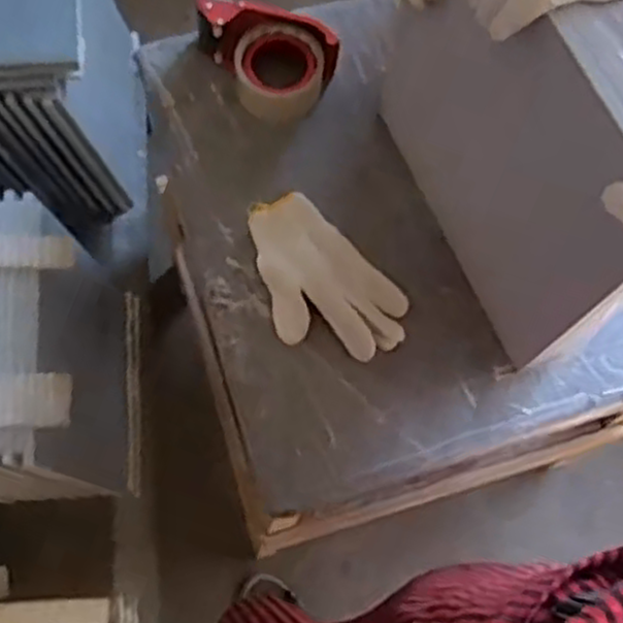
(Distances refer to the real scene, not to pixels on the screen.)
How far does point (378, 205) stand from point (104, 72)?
2.068ft

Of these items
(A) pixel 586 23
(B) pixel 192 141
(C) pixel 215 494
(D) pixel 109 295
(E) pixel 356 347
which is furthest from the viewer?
(C) pixel 215 494

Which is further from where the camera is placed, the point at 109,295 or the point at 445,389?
the point at 109,295

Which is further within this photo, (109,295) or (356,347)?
(109,295)

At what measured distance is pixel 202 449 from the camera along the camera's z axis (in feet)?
4.400

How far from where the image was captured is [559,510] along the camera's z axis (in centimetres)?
133.3

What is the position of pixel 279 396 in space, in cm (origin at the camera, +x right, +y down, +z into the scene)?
(-2.9, 7.6, 70.0)

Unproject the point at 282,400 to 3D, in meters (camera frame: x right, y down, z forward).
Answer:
(-0.026, 0.080, 0.699)

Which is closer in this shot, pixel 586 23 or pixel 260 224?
pixel 586 23

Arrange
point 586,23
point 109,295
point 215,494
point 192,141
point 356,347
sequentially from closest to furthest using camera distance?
point 586,23
point 356,347
point 192,141
point 109,295
point 215,494

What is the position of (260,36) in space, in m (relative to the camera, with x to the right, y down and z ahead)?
(-0.050, -0.270, 0.782)

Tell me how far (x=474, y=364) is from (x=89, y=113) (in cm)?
77.5

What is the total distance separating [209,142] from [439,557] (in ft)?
2.695

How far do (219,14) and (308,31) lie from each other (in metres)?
0.089

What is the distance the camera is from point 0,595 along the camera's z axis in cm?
103.1

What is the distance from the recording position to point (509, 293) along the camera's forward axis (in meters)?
0.749

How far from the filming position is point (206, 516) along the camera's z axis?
1359 mm

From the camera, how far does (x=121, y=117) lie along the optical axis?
123.1 centimetres

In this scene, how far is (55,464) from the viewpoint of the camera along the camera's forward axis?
1017mm

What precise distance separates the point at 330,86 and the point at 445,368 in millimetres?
315

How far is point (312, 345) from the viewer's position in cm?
71.0

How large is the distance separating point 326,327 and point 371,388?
0.226 feet

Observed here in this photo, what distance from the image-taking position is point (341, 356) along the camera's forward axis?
71.2cm
